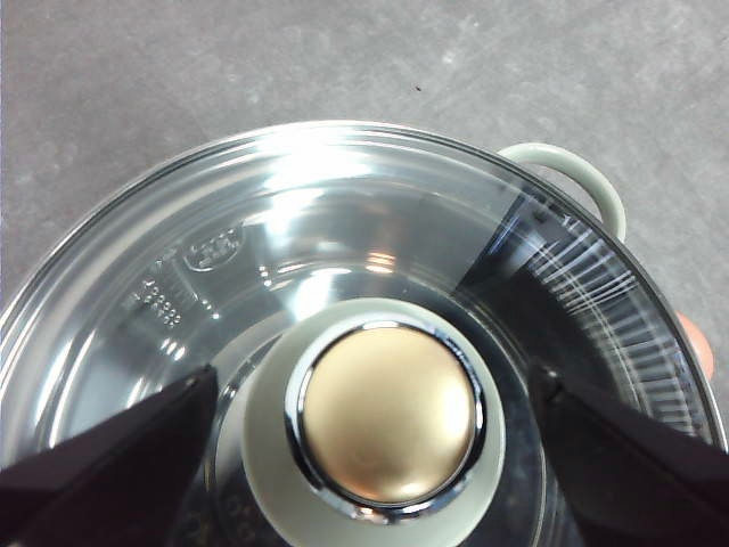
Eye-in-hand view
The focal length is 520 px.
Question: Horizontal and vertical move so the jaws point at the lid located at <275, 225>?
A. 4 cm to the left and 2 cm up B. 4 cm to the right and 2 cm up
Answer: A. 4 cm to the left and 2 cm up

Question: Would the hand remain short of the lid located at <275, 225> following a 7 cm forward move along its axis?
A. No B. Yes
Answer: B. Yes

